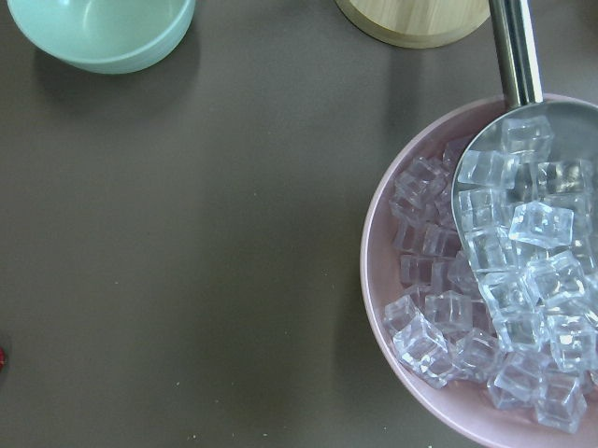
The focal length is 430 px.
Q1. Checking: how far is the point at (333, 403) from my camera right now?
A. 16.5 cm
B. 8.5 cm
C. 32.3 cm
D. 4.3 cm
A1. C. 32.3 cm

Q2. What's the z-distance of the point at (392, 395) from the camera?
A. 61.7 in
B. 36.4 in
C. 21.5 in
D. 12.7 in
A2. D. 12.7 in

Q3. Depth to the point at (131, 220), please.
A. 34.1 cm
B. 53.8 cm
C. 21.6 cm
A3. A. 34.1 cm

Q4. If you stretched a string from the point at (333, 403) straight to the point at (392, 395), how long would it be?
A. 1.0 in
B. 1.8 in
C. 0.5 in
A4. B. 1.8 in

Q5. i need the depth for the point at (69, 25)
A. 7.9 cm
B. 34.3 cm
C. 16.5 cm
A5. B. 34.3 cm

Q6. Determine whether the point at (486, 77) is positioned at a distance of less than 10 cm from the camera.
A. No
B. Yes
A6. A. No

